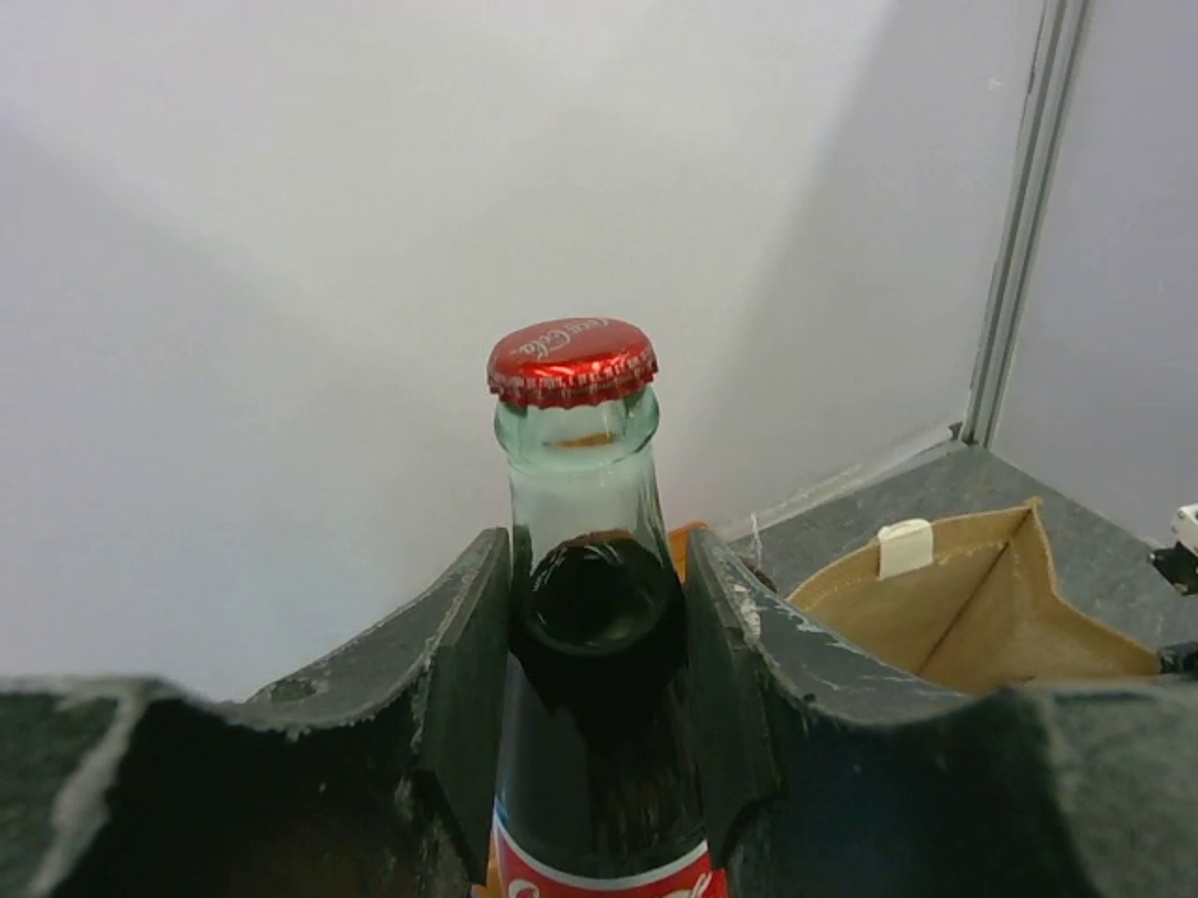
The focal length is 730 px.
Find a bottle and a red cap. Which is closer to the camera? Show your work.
Bottle: pixel (596, 796), depth ≈ 13.4 cm
Red cap: pixel (568, 363), depth ≈ 11.0 cm
Compare the depths: 11.0 < 13.4
Closer: red cap
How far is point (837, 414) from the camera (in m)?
0.87
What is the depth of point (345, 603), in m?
0.69
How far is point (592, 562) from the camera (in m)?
0.12
